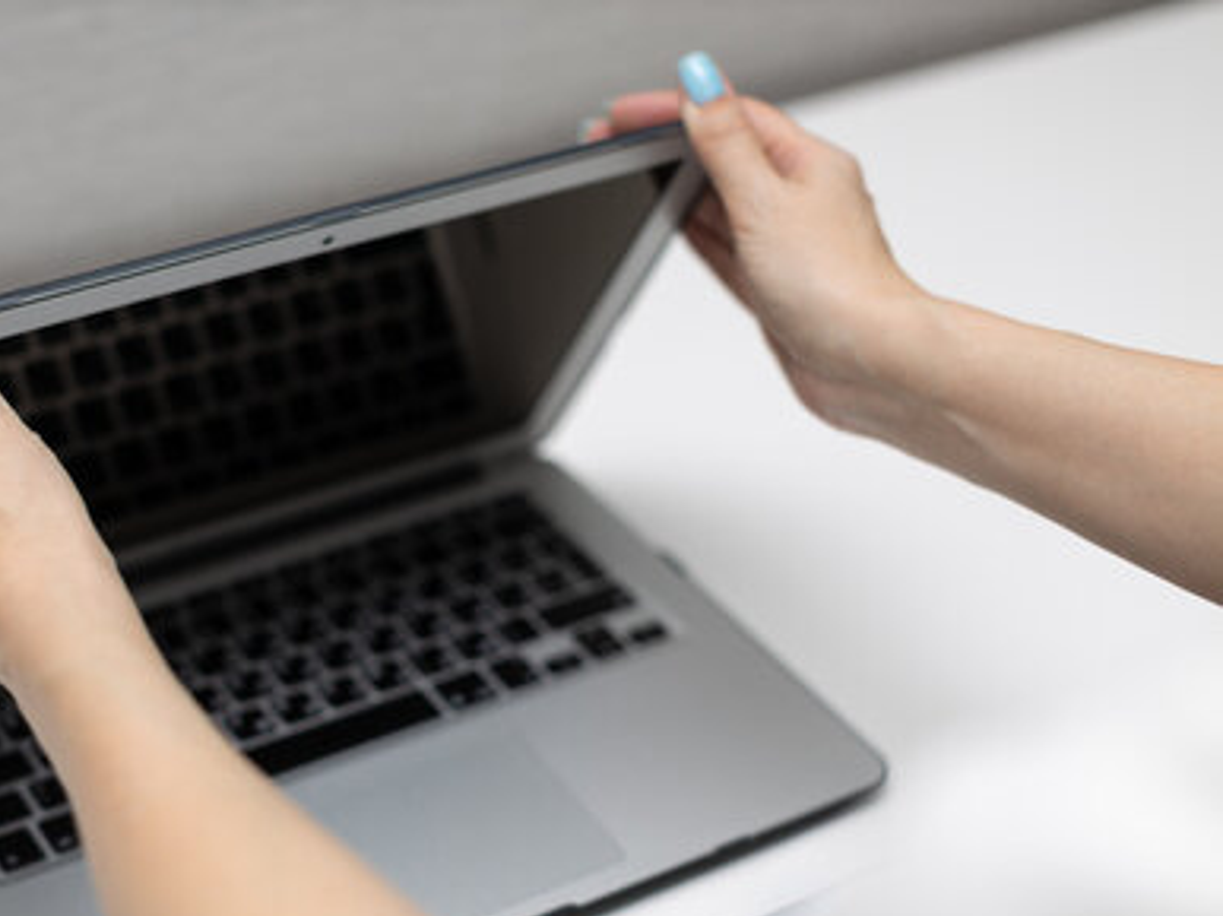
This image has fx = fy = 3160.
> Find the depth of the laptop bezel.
0.955 m
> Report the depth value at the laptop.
1.097 m
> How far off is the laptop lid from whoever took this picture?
1.105 m
